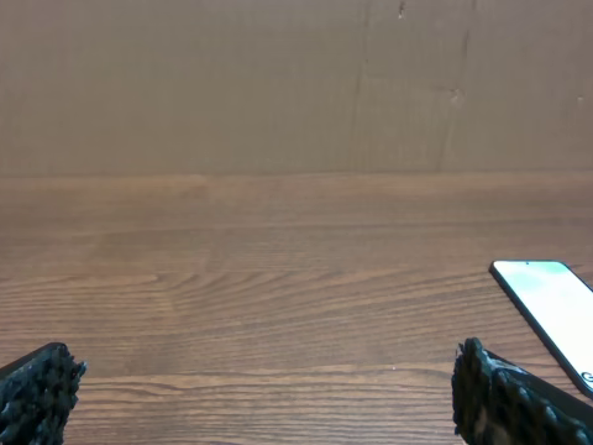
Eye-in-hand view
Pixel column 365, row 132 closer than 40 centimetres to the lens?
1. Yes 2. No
2
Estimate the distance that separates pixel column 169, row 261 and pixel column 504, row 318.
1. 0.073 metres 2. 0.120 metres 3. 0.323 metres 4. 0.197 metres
3
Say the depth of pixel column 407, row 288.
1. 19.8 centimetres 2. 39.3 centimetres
2
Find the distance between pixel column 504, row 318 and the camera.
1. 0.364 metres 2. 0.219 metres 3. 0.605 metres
1
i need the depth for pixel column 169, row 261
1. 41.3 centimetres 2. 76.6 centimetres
1
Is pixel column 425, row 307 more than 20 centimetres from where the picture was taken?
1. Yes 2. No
1
